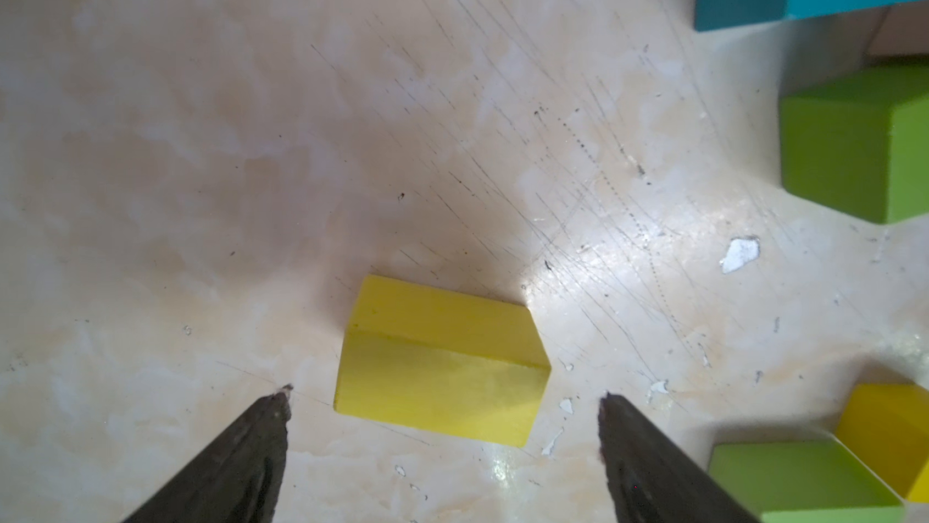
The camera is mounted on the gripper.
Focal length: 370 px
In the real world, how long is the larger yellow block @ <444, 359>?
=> I make the larger yellow block @ <444, 359> about 2.3in.
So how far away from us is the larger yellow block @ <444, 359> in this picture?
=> About 4.0in from the camera.
